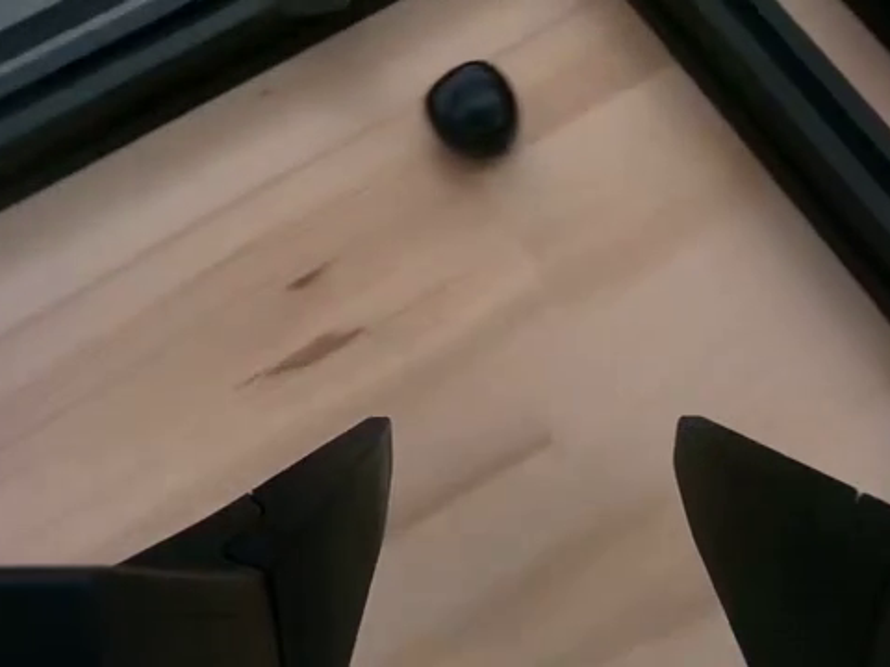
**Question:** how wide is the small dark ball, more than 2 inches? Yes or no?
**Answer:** no

